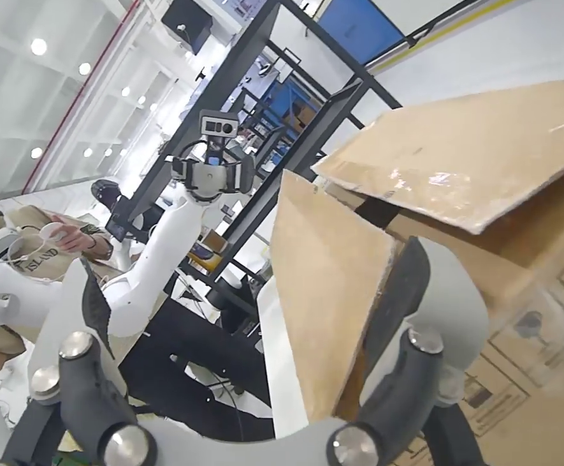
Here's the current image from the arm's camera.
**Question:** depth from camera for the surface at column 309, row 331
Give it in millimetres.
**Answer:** 214 millimeters.

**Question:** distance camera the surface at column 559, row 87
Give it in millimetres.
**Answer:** 178 millimeters.

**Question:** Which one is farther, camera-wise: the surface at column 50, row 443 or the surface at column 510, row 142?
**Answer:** The surface at column 510, row 142.

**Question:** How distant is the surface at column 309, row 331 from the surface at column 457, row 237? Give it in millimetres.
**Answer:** 109 millimeters.

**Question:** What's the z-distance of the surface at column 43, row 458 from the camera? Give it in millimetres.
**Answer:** 66 millimeters.

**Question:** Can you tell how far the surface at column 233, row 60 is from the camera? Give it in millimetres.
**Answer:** 838 millimeters.

